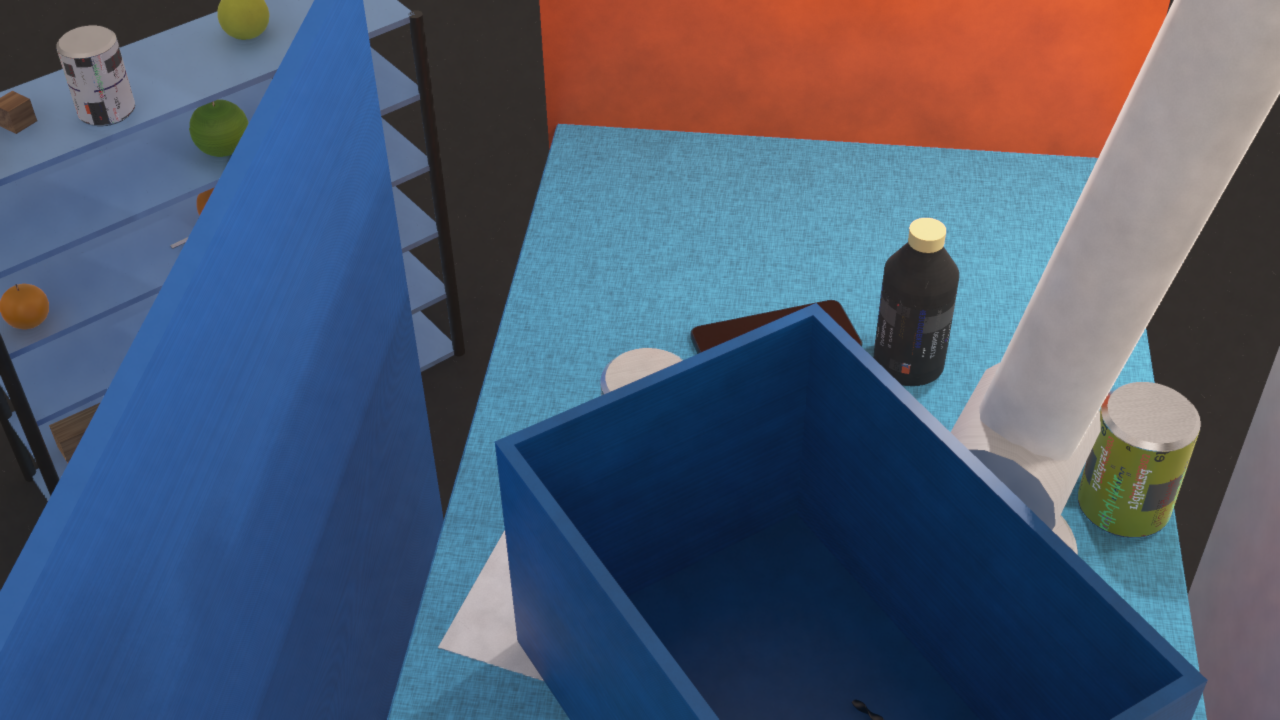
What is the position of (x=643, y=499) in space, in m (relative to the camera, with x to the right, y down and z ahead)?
(0.003, 0.102, 1.141)

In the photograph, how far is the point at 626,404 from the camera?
1064 millimetres

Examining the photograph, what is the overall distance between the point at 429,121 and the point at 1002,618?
150.1 cm

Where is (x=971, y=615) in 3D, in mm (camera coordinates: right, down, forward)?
(229, 176, 1076)

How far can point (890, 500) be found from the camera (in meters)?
1.117

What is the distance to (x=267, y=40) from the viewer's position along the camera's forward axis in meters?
2.172

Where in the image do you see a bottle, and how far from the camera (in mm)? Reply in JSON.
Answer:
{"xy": [917, 306], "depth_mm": 1310}

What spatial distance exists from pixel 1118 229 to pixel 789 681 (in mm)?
422

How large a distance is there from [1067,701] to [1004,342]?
472 millimetres

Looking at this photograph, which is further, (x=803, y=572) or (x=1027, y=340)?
(x=803, y=572)

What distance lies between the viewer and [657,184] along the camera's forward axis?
5.219ft

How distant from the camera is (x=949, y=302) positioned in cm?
131.8

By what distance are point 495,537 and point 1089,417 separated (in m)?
0.477

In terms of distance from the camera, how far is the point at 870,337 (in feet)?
4.662

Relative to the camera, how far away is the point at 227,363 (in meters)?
1.316

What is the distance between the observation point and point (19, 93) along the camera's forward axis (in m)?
2.086

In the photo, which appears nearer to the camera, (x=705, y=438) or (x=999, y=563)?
(x=999, y=563)

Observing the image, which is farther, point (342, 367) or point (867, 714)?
point (342, 367)
